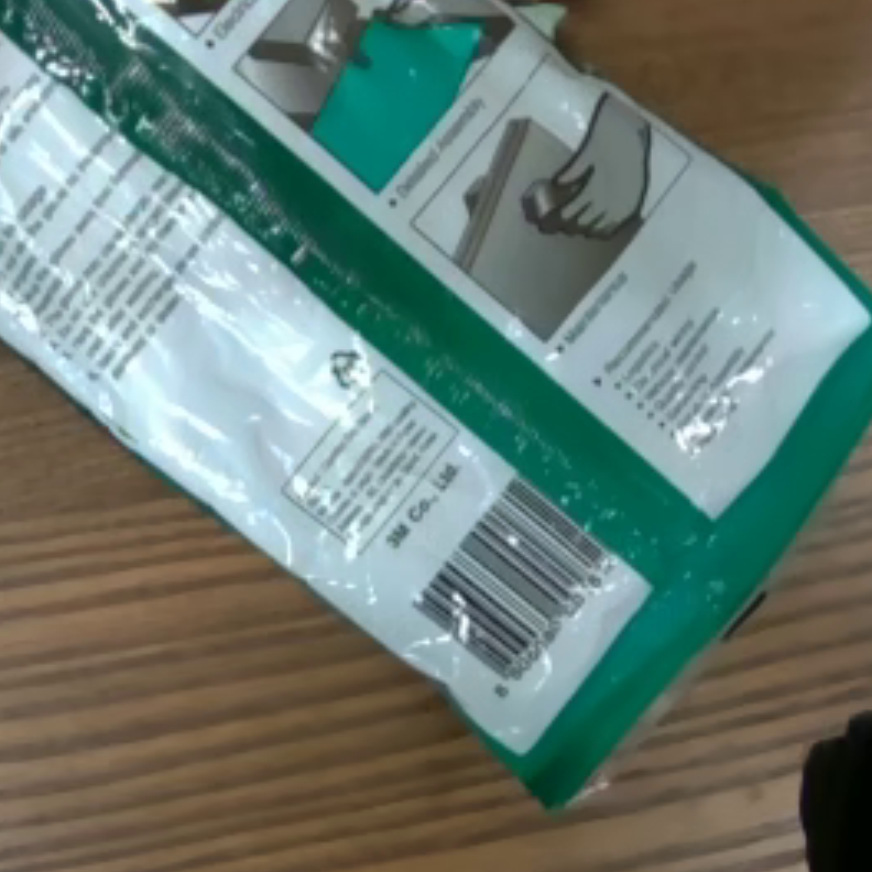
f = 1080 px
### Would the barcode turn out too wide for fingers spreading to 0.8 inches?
Yep

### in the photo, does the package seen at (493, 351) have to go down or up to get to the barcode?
Down

